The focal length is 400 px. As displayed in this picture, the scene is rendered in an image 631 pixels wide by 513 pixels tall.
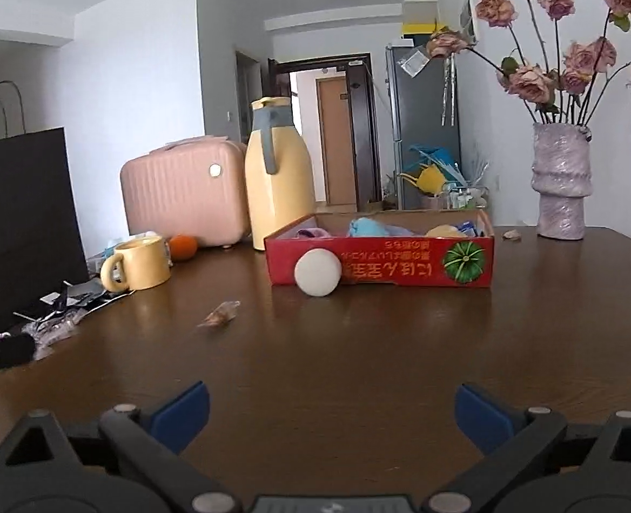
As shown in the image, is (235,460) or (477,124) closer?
(235,460)

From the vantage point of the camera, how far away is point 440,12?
319.9cm

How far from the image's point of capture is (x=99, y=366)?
403 millimetres

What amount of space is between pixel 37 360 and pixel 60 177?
39.7 centimetres

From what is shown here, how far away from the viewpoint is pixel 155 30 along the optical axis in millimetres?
2824

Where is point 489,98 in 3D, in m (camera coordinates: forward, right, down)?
(2.031, 0.977, -0.926)

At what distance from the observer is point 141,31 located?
2.845m

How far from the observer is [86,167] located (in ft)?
10.752

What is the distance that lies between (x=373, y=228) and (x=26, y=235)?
2.023ft

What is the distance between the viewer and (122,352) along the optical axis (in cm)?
43.5

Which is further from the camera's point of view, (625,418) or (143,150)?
(143,150)

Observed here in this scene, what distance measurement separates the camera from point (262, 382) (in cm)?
35.1

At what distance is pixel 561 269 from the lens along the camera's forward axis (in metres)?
0.553

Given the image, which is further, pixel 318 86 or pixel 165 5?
pixel 318 86

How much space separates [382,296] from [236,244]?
485 millimetres

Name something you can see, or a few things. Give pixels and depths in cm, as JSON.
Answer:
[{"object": "red cardboard box", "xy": [382, 264], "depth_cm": 54.9}, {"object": "white soft ball", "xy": [318, 274], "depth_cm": 53.5}, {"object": "table", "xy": [387, 350], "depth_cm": 38.5}]

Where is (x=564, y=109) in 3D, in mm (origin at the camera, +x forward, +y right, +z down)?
(670, 502, -313)

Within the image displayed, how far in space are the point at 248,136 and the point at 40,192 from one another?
3.682m
